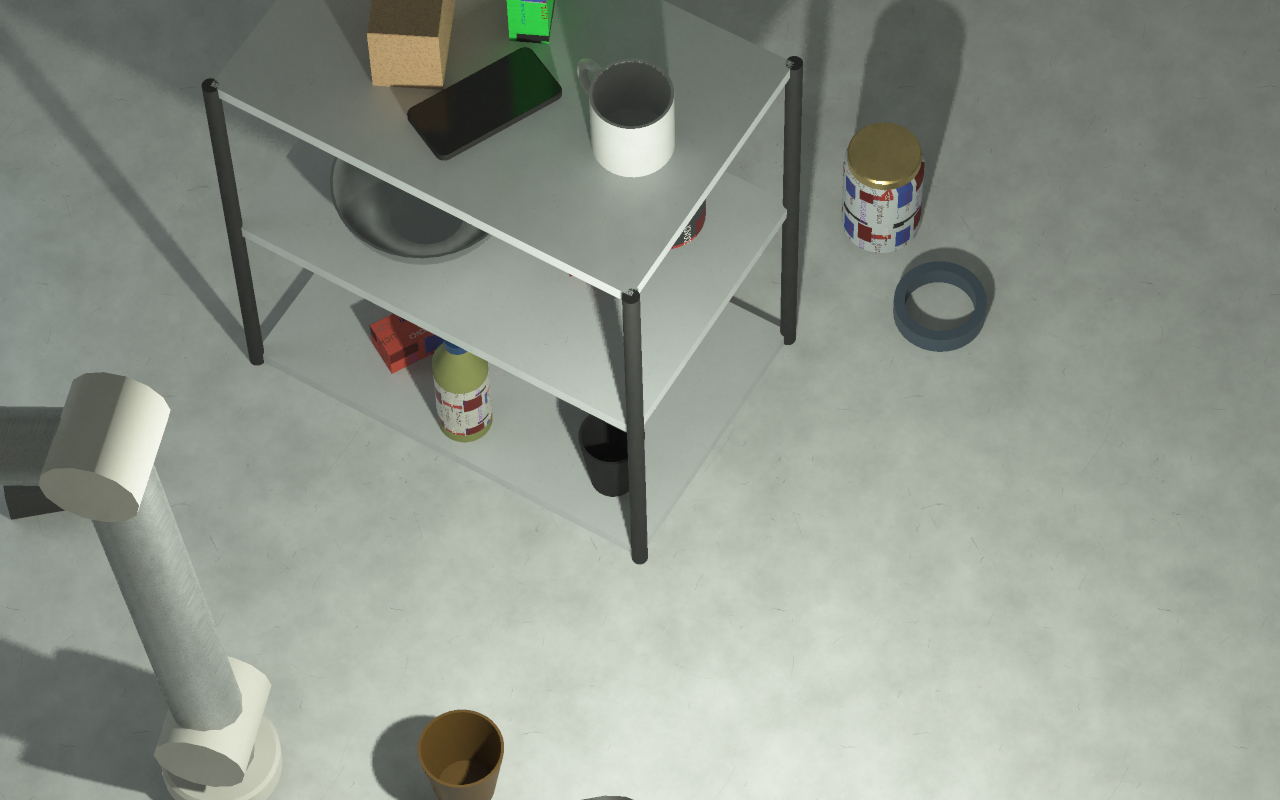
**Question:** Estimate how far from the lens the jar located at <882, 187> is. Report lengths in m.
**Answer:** 4.81 metres

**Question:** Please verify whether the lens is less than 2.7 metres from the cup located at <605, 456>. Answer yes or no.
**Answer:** no

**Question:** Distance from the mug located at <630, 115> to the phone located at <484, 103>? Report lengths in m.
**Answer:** 0.14 metres

